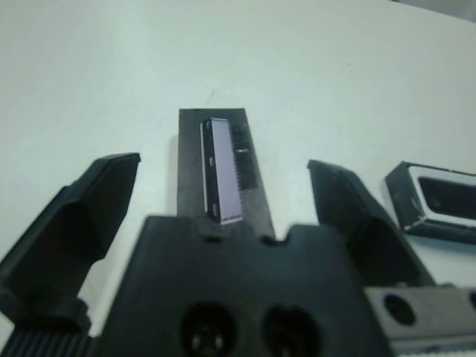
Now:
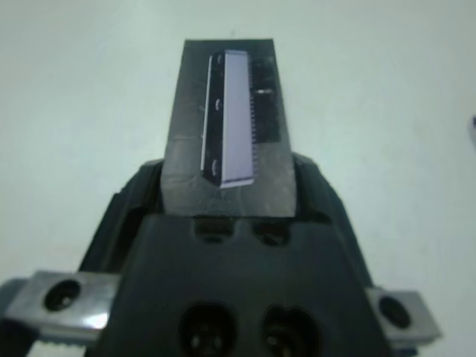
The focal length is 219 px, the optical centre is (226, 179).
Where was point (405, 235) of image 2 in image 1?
hidden
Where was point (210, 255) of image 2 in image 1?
on the gripper
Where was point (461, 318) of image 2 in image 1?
hidden
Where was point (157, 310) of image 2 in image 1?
on the gripper
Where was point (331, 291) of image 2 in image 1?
on the gripper
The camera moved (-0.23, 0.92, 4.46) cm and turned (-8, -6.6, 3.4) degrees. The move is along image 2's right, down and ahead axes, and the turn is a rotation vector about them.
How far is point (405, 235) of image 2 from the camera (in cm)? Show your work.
Same point in image 1: hidden, so can't triangulate
Depth by eye ~ 12.1 cm
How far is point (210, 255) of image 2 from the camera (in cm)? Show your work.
Same point in image 1: it moves with the camera, so can't triangulate
Depth by eye ~ 5.1 cm
